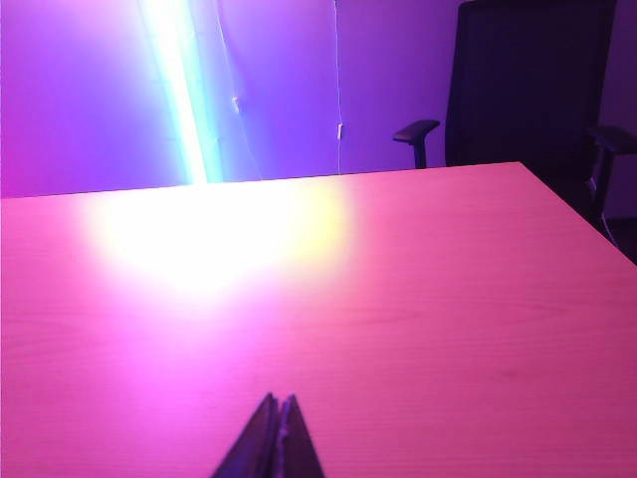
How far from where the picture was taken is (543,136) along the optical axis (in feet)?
5.104

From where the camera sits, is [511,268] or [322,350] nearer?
[322,350]

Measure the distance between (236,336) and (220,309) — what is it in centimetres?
4.7

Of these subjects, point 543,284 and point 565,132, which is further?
point 565,132

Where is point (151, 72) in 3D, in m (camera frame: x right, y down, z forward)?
(-0.682, -0.654, 1.800)

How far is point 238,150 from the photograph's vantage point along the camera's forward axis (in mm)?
1955

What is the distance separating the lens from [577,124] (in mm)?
1502

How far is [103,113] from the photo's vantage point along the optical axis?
1.855 m

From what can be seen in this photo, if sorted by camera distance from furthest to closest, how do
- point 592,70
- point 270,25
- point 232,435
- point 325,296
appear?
point 270,25 > point 592,70 > point 325,296 > point 232,435

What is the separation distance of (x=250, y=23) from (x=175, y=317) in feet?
5.228

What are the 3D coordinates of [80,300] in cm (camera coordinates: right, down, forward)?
(-24.5, 6.3, 45.7)

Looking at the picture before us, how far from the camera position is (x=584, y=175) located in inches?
61.65

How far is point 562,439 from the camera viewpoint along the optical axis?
0.273 metres

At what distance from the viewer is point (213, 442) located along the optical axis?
0.955 feet

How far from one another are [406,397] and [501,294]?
0.514ft

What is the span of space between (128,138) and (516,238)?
1791mm

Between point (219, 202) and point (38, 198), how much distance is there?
32.8cm

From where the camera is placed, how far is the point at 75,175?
196.5cm

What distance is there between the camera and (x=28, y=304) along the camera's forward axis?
18.03 inches

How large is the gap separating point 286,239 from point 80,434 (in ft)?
0.984

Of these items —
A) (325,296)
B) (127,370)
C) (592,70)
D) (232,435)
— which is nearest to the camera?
(232,435)

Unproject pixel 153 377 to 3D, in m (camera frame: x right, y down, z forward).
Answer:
(-0.130, 0.107, 0.348)
